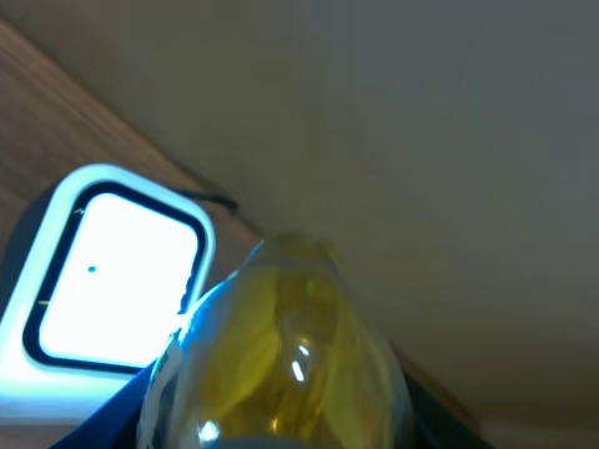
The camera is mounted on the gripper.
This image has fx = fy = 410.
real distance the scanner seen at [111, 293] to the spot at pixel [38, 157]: 119 millimetres
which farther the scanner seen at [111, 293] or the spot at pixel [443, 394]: the spot at pixel [443, 394]
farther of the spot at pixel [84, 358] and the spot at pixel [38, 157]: the spot at pixel [38, 157]
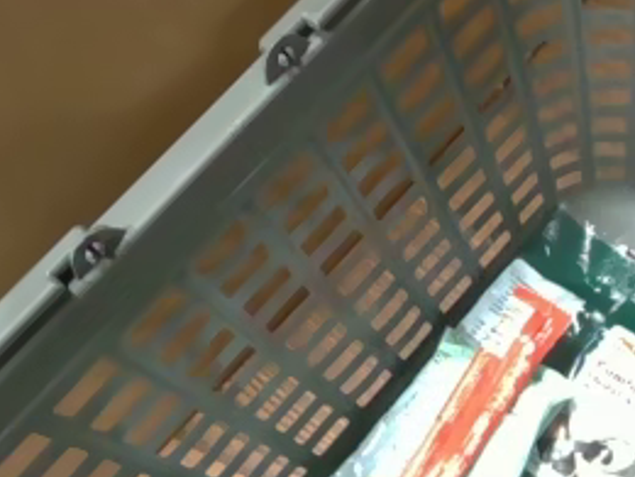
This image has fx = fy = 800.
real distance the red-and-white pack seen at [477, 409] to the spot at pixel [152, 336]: 182 millimetres
